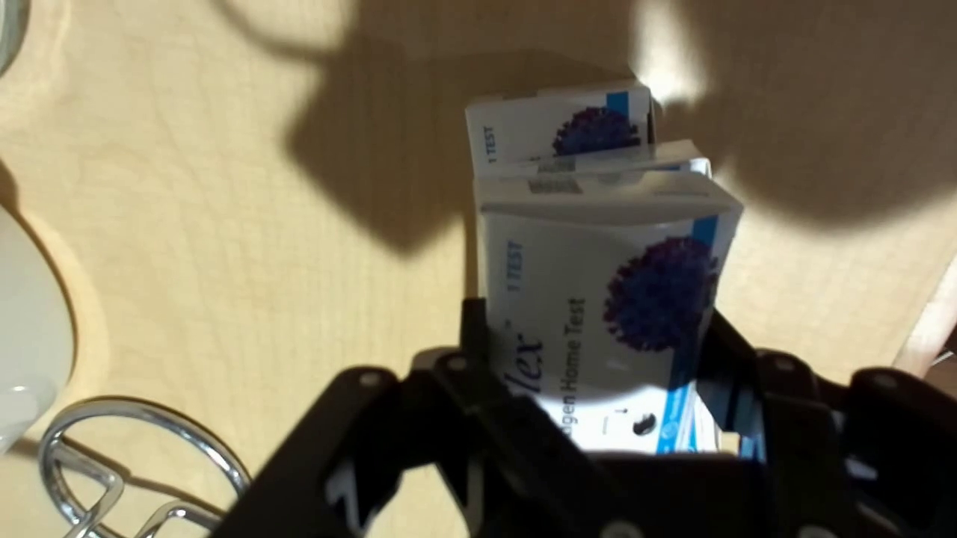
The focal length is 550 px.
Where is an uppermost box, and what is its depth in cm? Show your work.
Location: (579, 120)
Edges: (469, 139), (651, 106)
Apparent span = sqrt((651 - 469)^2 + (139 - 106)^2) = 185 px
True span: about 6.6 cm
Distance = focal length * true span / apparent span = 550 * 6.6 / 185 = 19.6 cm
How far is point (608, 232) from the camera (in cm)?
12.6
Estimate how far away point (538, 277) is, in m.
0.13
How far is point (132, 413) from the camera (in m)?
0.31
